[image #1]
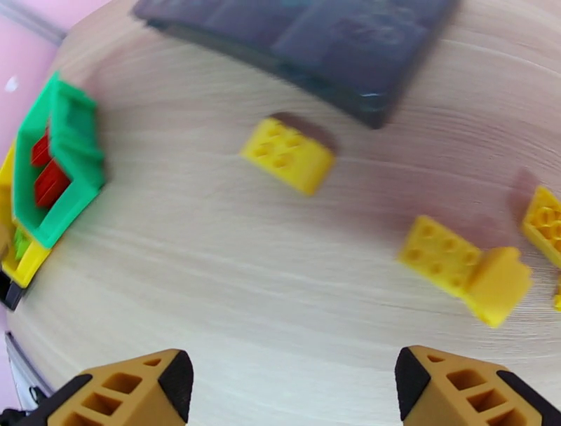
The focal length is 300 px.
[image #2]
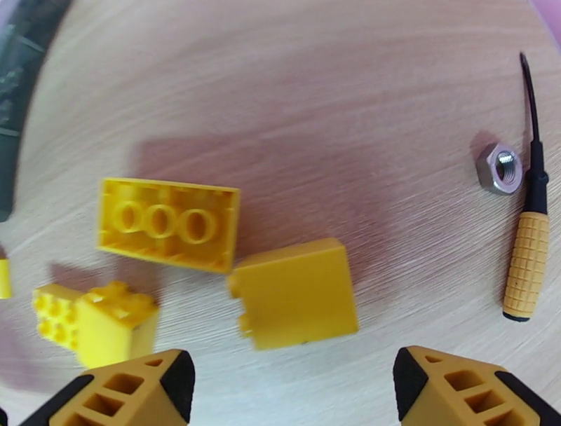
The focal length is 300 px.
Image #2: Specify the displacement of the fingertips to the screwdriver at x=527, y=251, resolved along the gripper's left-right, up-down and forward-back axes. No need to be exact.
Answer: Right: 5 inches, then up: 1 inch, then forward: 1 inch
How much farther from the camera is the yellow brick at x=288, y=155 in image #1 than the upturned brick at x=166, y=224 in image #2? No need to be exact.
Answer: 3 inches
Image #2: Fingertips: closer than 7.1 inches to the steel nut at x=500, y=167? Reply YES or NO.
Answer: YES
